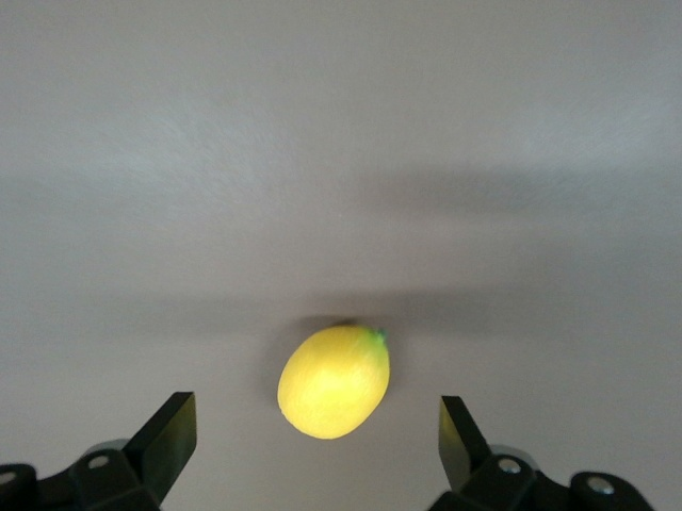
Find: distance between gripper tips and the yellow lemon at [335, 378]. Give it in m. About 0.068 metres from the yellow lemon at [335, 378].
